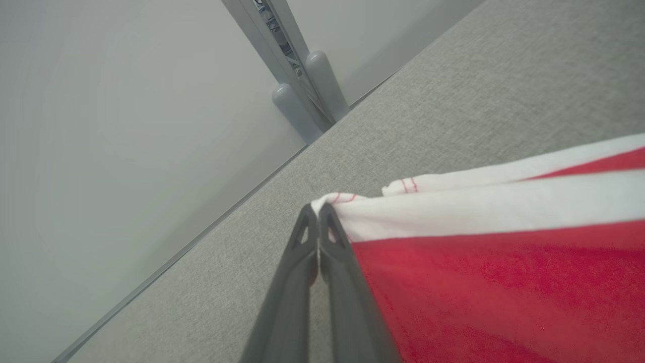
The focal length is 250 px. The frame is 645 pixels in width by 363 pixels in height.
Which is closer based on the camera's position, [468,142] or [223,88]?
[468,142]

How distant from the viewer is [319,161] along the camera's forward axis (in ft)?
0.61

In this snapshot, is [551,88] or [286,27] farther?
[286,27]

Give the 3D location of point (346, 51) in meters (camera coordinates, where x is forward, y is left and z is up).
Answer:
(0.408, -0.040, 0.236)

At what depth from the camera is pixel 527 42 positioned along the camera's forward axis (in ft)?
0.54

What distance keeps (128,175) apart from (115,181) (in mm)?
18

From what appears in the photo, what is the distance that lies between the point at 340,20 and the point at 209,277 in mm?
398

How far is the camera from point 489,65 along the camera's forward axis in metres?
0.17

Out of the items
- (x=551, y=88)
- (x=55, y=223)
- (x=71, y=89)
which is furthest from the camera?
(x=55, y=223)

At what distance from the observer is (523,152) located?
13.3 centimetres

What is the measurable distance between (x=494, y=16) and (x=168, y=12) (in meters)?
0.31

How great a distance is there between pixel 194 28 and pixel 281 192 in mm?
242

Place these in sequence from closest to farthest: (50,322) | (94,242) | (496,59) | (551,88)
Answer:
(551,88) < (496,59) < (94,242) < (50,322)

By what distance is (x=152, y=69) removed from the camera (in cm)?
27.9

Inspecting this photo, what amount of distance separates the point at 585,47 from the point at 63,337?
0.87 meters

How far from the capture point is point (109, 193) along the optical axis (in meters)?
0.34

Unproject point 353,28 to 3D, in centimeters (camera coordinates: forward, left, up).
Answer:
(38.8, -5.0, 26.3)

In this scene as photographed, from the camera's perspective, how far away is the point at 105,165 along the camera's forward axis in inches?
12.47

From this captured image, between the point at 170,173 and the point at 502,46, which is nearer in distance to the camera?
the point at 502,46

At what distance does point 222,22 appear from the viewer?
0.962 ft

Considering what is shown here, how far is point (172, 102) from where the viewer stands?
317mm

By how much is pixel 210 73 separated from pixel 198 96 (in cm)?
3.6

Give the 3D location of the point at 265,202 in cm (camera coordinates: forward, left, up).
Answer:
(18.7, 4.3, -0.7)
